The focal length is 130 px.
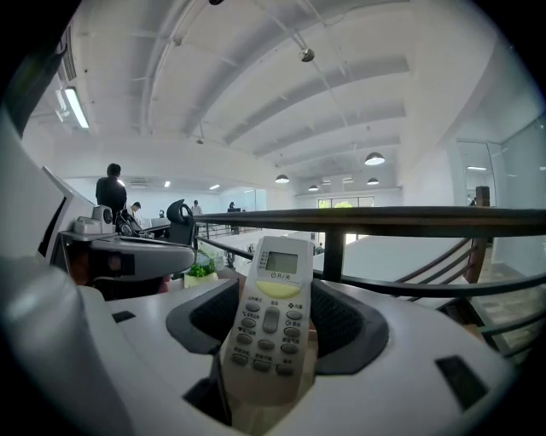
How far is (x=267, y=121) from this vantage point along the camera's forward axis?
3.408 m

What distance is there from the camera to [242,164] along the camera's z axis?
5054 millimetres

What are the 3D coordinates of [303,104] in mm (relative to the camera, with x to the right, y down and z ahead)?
(762, -2956, 2686)

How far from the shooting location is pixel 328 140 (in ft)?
13.454

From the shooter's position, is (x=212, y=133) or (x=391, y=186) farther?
(x=391, y=186)

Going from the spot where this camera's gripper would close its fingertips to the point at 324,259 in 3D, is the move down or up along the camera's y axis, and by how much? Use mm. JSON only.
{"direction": "down", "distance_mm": 83}

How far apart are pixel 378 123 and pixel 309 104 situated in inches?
87.44

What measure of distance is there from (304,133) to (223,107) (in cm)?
273.4

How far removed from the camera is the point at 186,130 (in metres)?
3.116

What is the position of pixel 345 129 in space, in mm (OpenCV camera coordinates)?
(2311, -2830, 3373)

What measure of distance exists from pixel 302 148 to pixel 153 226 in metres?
5.345

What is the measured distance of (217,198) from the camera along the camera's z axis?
563.5 centimetres

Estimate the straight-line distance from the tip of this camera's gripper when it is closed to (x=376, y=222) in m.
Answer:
0.321

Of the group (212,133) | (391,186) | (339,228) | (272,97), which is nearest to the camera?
(339,228)

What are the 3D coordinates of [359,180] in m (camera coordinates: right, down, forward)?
(3.940, -1.697, 5.215)

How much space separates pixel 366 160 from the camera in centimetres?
278.9

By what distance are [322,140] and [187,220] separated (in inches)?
197.84

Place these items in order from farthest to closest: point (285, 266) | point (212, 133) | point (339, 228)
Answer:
point (212, 133) → point (339, 228) → point (285, 266)

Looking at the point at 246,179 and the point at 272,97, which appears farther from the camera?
the point at 246,179

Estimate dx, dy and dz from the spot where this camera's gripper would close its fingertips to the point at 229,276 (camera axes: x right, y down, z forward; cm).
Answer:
(-18.7, 20.6, 42.0)

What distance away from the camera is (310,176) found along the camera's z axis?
6.332 metres

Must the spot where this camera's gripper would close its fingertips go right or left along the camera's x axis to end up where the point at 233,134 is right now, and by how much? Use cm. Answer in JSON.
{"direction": "left", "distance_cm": 141.3}

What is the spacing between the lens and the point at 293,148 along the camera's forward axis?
4.817 meters

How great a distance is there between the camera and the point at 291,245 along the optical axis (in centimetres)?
10.8

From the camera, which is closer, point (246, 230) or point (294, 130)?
point (294, 130)

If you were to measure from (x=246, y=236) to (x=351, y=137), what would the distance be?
216.06 inches

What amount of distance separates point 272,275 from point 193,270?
37.4cm
